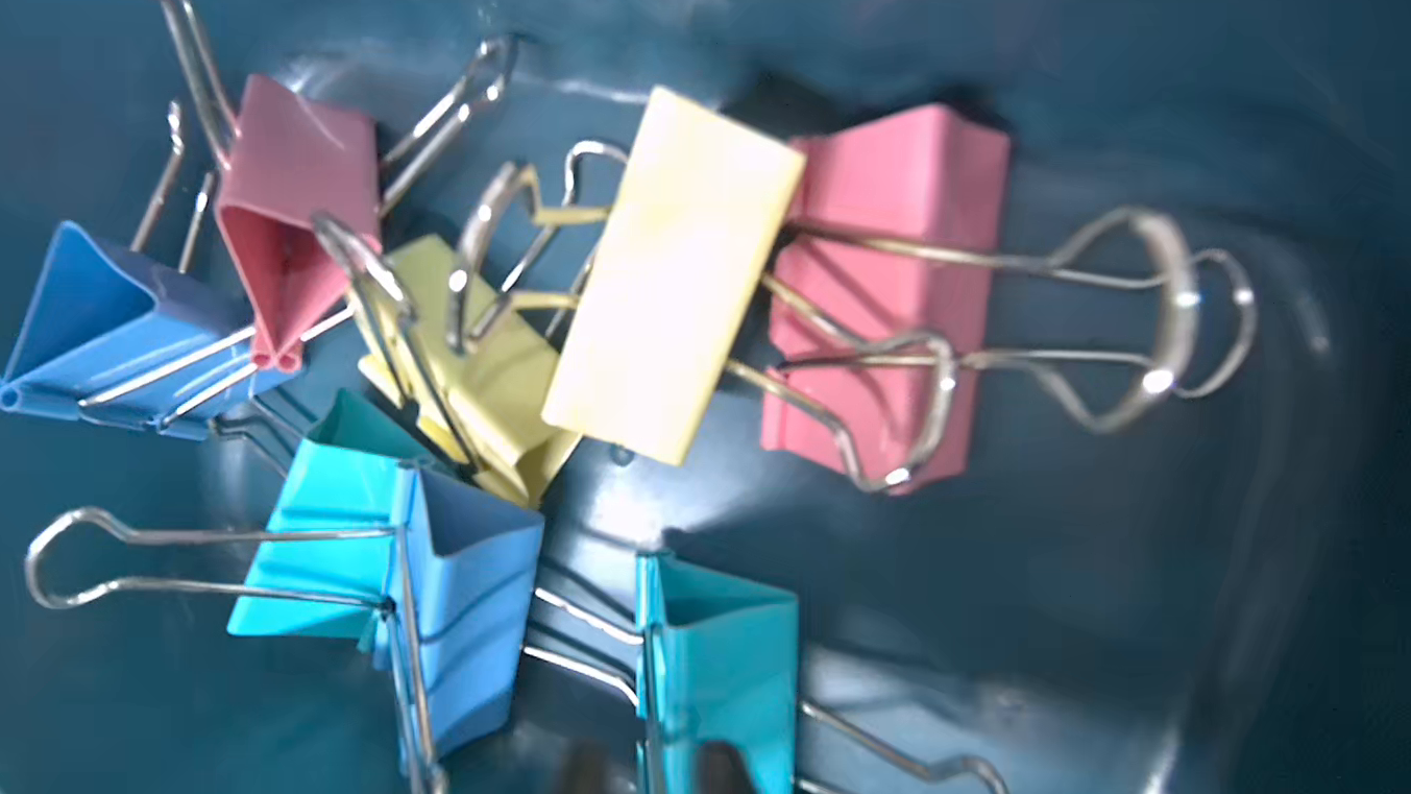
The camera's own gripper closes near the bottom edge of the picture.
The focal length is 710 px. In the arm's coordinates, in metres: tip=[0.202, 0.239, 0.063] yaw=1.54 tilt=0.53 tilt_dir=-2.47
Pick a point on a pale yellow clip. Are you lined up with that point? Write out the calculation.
Pale yellow clip: at (706, 184)
Spot straight below the gripper: (693, 726)
Offset right in the picture ≈ 0.001 m
Offset up in the picture ≈ 0.078 m
Picture right, in the arm's axes = (cos(yaw), sin(yaw)) = (cos(1.54), sin(1.54)) = (0.031, 1.000)
Picture up, in the arm's axes = (-sin(yaw), cos(yaw)) = (-1.000, 0.031)
Move = offset right · picture right + offset up · picture up = 0.001 · (0.031, 1.000) + 0.078 · (-1.000, 0.031) = (-0.078, 0.003) m
New position = tip + move = (0.202, 0.239) + (-0.078, 0.003) = (0.124, 0.242) m
Distance to move = √((-0.078)² + 0.003²) = 0.078 m
Lined up (within 0.02 m)? 0.078 ≥ 0.02, so no
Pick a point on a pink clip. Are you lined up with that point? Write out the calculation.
Pink clip: at (302, 153)
Spot straight below the gripper: (693, 726)
Offset right in the picture ≈ -0.080 m
Offset up in the picture ≈ 0.089 m
Picture right, in the arm's axes = (cos(yaw), sin(yaw)) = (cos(1.54), sin(1.54)) = (0.031, 1.000)
Picture up, in the arm's axes = (-sin(yaw), cos(yaw)) = (-1.000, 0.031)
Move = offset right · picture right + offset up · picture up = -0.080 · (0.031, 1.000) + 0.089 · (-1.000, 0.031) = (-0.091, -0.077) m
New position = tip + move = (0.202, 0.239) + (-0.091, -0.077) = (0.111, 0.162) m
Distance to move = √((-0.091)² + (-0.077)²) = 0.119 m
Lined up (within 0.02 m)? 0.119 ≥ 0.02, so no
